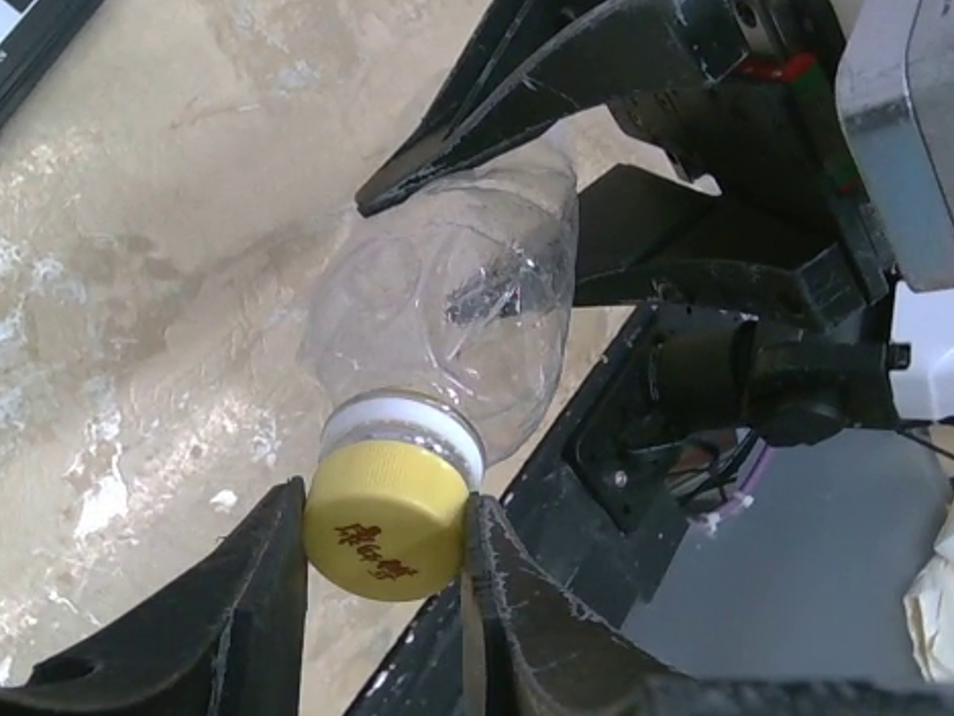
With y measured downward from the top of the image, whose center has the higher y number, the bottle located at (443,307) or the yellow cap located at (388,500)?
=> the yellow cap
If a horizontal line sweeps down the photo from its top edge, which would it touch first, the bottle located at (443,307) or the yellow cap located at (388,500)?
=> the bottle
